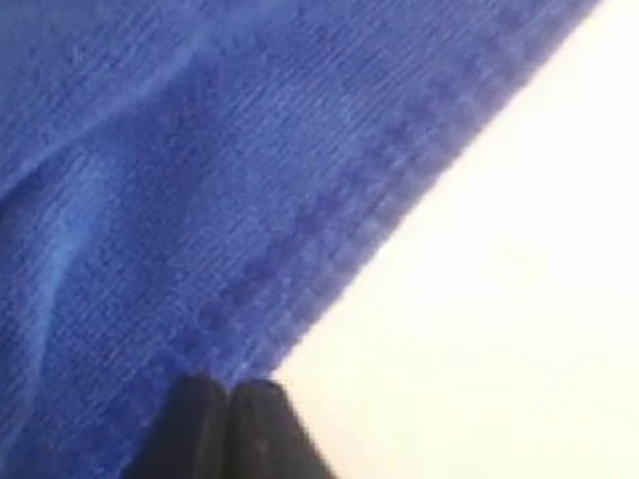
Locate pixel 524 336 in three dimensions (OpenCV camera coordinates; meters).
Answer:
(0.031, 0.015, 0.154)

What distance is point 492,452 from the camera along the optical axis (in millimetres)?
154

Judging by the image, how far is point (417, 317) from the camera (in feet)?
0.492

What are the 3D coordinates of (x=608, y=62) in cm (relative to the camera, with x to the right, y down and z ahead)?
(4.4, -2.7, 15.3)

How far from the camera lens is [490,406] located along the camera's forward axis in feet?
0.503

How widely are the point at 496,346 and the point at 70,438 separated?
0.066m

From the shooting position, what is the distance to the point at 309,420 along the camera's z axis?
149mm

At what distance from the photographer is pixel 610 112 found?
0.154m

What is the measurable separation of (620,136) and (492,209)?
23 millimetres

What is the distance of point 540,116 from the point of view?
152mm

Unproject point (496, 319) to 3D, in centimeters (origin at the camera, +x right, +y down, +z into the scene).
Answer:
(2.7, 1.2, 15.3)

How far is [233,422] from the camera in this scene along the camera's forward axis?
103 millimetres

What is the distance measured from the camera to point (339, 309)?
5.81 inches

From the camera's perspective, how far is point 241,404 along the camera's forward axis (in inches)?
4.25
